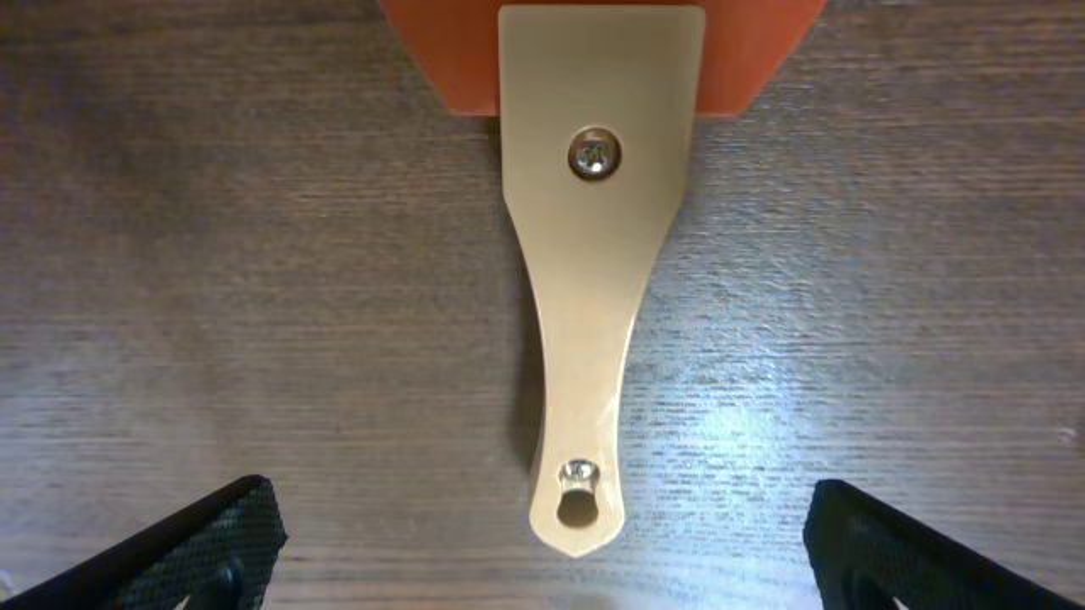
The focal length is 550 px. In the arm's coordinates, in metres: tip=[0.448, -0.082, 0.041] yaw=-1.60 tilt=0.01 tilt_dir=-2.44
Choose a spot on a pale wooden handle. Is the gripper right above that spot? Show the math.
Pale wooden handle: pixel (597, 305)
Spot straight below the gripper: (537, 400)
Error right in the picture ≈ 0.012 m
Error up in the picture ≈ 0.023 m
Picture right, in the arm's axes = (cos(yaw), sin(yaw)) = (cos(-1.60), sin(-1.60)) = (-0.029, -1.000)
Picture up, in the arm's axes = (-sin(yaw), cos(yaw)) = (1.000, -0.029)
Move = error right × picture right + error up × picture up = 0.012 × (-0.029, -1.000) + 0.023 × (1.000, -0.029) = (0.023, -0.013) m
Target = tip + move = (0.448, -0.082) + (0.023, -0.013) = (0.471, -0.095) m
Distance to move = √(0.023² + (-0.013)²) = 0.026 m
Lined up (within 0.02 m)? 0.026 ≥ 0.02, so no
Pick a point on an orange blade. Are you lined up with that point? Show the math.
Orange blade: pixel (443, 53)
Spot straight below the gripper: (537, 400)
Error right in the picture ≈ -0.016 m
Error up in the picture ≈ 0.071 m
Picture right, in the arm's axes = (cos(yaw), sin(yaw)) = (cos(-1.60), sin(-1.60)) = (-0.029, -1.000)
Picture up, in the arm's axes = (-sin(yaw), cos(yaw)) = (1.000, -0.029)
Move = error right × picture right + error up × picture up = -0.016 × (-0.029, -1.000) + 0.071 × (1.000, -0.029) = (0.071, 0.014) m
Target = tip + move = (0.448, -0.082) + (0.071, 0.014) = (0.519, -0.068) m
Distance to move = √(0.071² + 0.014²) = 0.072 m
Lined up (within 0.02 m)? 0.072 ≥ 0.02, so no
